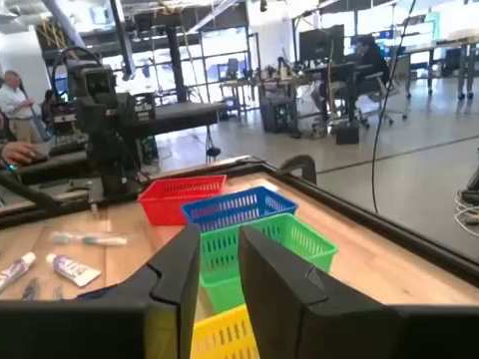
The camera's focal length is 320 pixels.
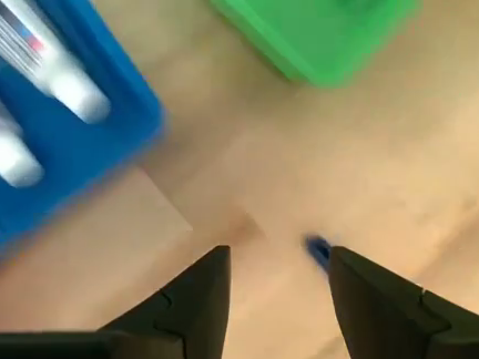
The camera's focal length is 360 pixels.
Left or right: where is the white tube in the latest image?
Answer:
left
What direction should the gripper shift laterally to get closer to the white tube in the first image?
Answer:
left
